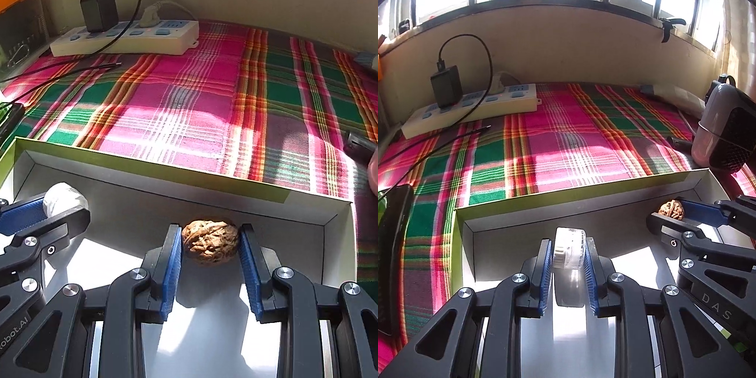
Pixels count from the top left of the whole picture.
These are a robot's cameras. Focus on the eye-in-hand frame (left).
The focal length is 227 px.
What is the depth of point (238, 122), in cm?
18.5
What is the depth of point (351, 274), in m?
0.085
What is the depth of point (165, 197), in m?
0.142
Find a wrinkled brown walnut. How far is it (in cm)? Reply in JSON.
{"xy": [210, 246], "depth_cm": 10.4}
